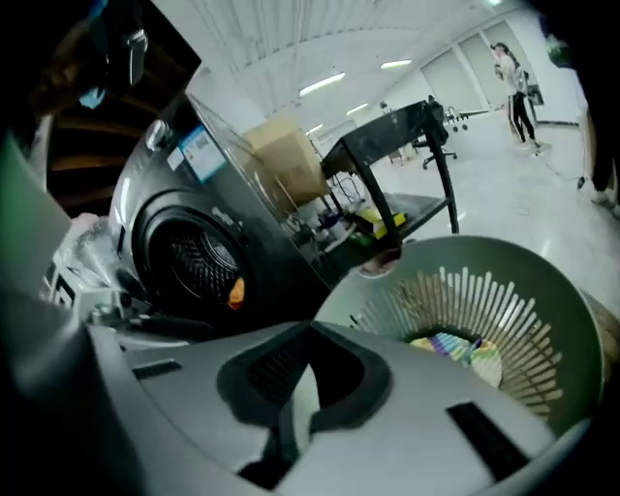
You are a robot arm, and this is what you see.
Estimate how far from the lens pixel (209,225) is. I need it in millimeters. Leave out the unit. 274
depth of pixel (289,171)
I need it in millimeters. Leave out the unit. 803
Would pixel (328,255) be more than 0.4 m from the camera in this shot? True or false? true
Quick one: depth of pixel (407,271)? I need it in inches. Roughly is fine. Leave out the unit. 9
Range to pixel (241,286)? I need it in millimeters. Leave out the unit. 450
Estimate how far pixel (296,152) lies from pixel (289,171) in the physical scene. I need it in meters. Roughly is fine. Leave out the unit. 0.12
